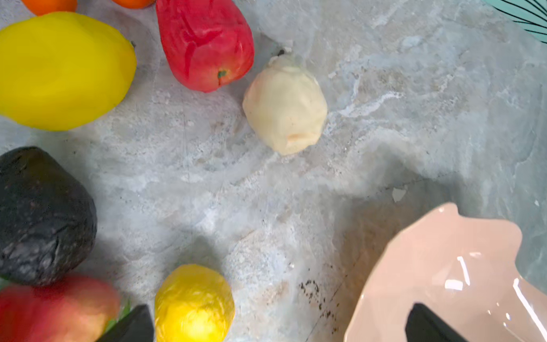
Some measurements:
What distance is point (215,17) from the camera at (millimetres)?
about 183 mm

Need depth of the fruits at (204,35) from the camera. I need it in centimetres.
about 18.3 cm

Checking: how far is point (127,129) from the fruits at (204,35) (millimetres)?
about 97 mm

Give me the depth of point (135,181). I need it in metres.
about 0.217 m

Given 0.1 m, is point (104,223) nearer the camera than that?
nope

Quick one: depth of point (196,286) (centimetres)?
about 18.2 cm

